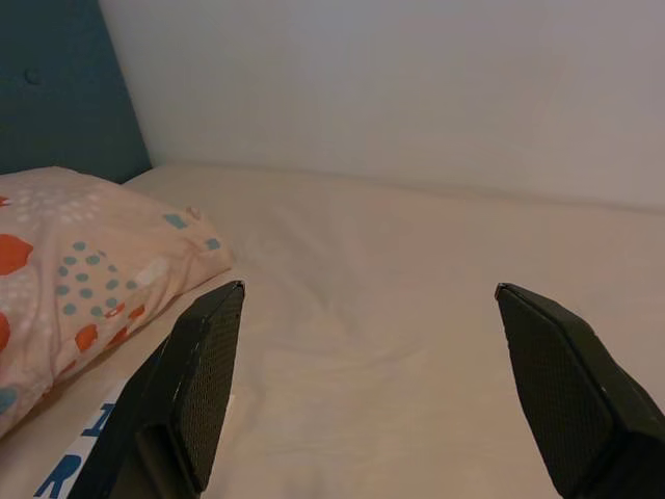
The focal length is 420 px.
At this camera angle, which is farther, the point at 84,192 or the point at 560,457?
the point at 84,192

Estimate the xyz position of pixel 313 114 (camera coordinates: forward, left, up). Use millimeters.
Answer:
(869, 41, 265)

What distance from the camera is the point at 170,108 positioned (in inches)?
36.40

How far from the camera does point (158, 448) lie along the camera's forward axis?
6.7 centimetres

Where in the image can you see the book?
[78, 456]

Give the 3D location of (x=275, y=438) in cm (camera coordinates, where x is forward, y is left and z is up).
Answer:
(42.0, 5.7, -19.3)

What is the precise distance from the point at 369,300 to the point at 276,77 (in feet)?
1.663

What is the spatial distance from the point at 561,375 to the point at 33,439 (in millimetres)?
516

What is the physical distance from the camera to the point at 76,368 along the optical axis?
466mm

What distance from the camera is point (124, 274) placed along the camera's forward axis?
52.2 cm

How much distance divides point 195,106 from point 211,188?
189 millimetres

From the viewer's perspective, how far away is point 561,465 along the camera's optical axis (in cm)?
7.9

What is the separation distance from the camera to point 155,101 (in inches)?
36.33

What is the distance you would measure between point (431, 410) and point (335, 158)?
59.3 centimetres

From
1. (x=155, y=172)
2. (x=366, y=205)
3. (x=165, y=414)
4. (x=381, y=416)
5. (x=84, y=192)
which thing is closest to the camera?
(x=165, y=414)

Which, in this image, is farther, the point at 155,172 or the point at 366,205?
the point at 155,172

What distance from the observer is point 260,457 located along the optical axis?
0.401m

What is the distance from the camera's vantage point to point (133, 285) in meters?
0.525
